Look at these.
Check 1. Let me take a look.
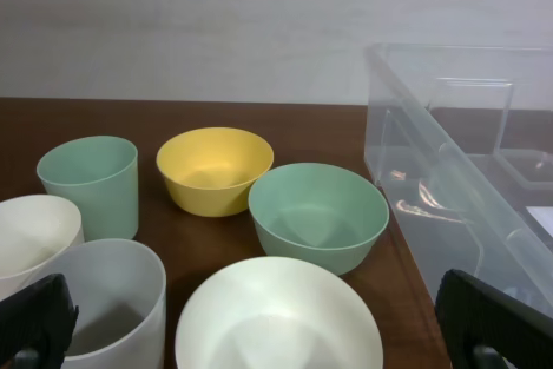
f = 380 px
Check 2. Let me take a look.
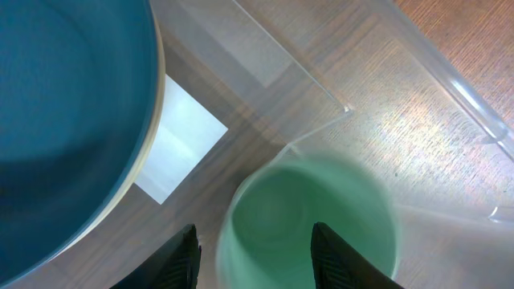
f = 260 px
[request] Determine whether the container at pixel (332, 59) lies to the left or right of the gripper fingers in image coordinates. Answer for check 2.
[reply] Right.
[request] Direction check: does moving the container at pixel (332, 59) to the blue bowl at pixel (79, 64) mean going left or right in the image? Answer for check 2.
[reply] Left.
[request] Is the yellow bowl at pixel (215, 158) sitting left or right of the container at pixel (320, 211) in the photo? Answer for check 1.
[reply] Left.
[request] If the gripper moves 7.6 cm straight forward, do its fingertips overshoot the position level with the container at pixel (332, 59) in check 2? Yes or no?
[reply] No.
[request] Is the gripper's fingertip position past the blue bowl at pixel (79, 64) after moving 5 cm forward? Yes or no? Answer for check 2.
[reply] No.
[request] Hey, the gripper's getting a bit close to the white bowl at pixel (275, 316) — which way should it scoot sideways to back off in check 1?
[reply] Left.
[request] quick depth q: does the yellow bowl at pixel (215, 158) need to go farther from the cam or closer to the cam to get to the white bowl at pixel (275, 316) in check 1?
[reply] Closer.
